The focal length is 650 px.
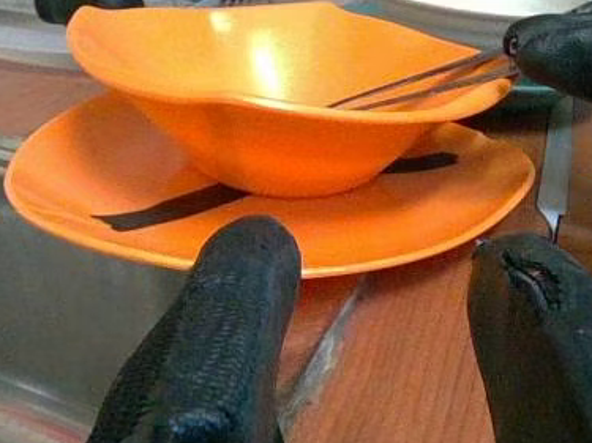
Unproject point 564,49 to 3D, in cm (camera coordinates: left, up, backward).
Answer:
(-9.9, 6.4, -22.9)

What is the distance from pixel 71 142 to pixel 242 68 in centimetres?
10.3

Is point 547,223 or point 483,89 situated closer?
point 483,89

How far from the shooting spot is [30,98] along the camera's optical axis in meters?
0.41

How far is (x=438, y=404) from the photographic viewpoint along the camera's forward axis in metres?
0.19

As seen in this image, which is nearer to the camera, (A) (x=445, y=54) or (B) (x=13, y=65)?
(A) (x=445, y=54)

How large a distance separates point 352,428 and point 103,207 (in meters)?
0.13

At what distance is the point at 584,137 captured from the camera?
0.38 meters

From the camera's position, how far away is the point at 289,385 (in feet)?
0.63

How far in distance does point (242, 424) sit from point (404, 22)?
14.29 inches

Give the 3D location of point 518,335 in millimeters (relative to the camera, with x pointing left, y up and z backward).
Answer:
(-28, -14, -79)

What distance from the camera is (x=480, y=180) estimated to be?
28.6 centimetres

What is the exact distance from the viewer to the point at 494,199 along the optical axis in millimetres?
263

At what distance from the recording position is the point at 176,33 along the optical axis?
1.082 ft

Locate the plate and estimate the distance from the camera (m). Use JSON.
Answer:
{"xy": [288, 207], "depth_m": 0.265}

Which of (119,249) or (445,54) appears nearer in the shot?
(119,249)

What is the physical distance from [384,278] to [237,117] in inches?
3.27

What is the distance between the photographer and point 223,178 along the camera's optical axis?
267mm
